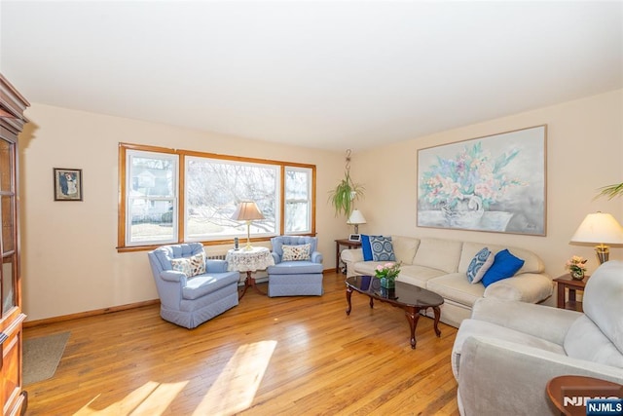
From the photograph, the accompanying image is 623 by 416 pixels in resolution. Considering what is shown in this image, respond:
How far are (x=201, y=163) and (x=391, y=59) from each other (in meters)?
3.18

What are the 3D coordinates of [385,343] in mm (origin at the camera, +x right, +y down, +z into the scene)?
(733, 1333, 2697)

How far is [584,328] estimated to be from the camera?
1.69 metres

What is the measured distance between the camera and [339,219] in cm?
573

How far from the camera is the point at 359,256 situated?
441cm

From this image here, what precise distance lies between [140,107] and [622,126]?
5062 mm

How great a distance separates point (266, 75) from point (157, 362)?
8.74 feet

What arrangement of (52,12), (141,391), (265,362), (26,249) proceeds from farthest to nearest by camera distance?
(26,249)
(265,362)
(141,391)
(52,12)

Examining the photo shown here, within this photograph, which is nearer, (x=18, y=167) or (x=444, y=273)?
(x=18, y=167)

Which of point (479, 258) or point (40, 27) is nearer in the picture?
point (40, 27)

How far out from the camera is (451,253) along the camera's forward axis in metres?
3.79

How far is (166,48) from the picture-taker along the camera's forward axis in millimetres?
1992

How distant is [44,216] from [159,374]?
242 centimetres

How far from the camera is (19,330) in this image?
5.83 feet

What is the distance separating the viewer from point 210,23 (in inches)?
68.3

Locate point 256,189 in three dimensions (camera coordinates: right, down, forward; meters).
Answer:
(-0.96, -0.32, 4.78)

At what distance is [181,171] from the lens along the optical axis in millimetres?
3990

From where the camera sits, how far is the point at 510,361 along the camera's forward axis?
1369 mm

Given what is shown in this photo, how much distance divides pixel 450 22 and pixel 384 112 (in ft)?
5.24

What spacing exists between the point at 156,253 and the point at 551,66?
4242 millimetres

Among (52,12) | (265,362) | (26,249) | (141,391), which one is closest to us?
(52,12)

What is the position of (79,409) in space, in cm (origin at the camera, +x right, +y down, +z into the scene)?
(-155, 134, 182)

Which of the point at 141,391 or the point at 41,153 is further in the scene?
the point at 41,153
